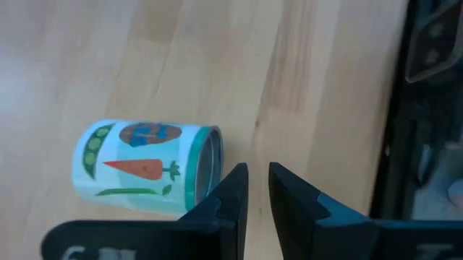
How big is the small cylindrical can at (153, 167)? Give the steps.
True size ≈ 9.8 cm
Opposite edges: (72, 160), (221, 173)
Size in pixels = √((221 - 72)² + (173 - 160)²) = 150 px
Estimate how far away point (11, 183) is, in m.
0.226
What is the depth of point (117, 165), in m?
0.141
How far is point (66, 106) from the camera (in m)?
0.227
